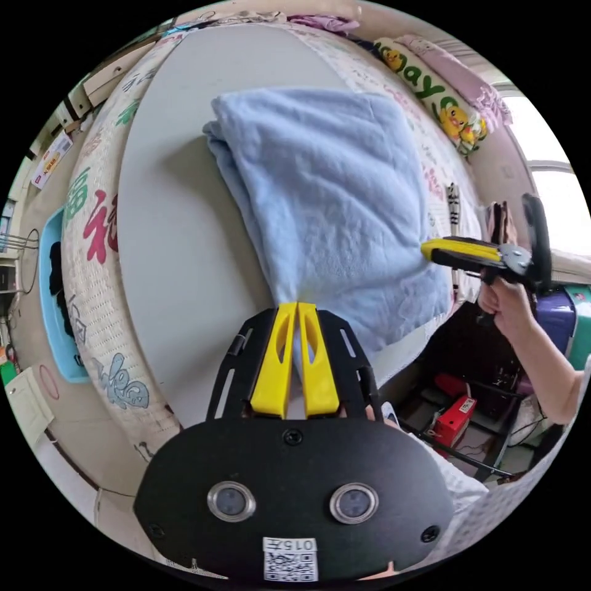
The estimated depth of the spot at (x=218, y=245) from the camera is 14.8cm.
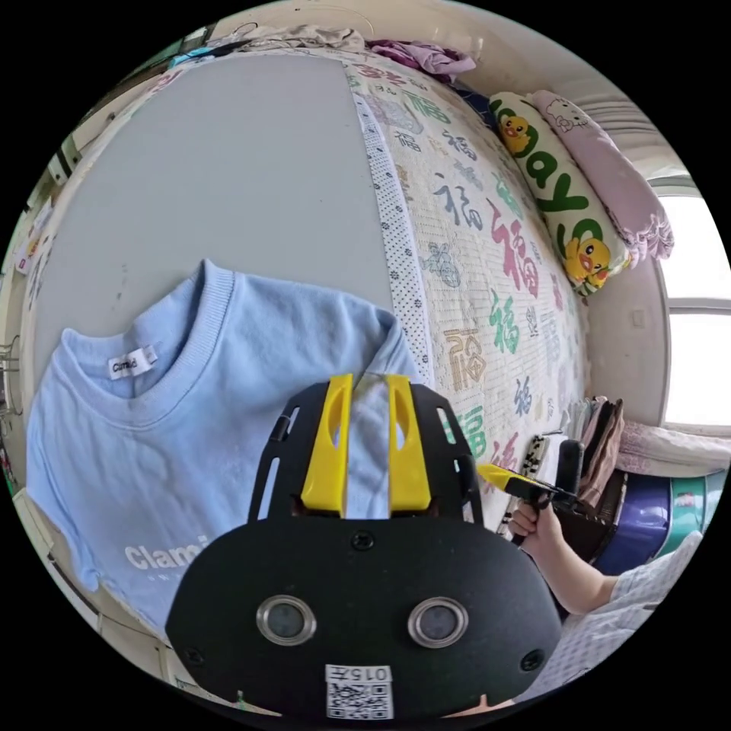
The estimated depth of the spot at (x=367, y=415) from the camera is 17.6cm.
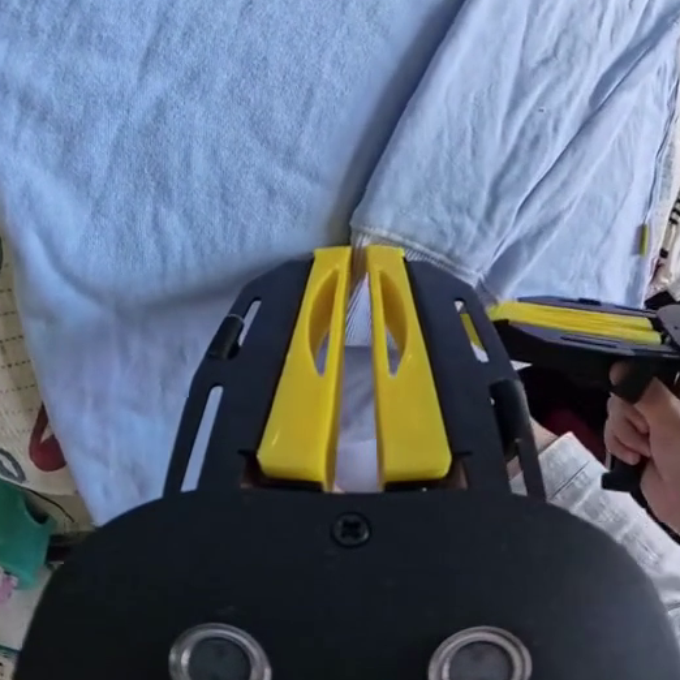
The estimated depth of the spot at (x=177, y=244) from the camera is 13.5cm.
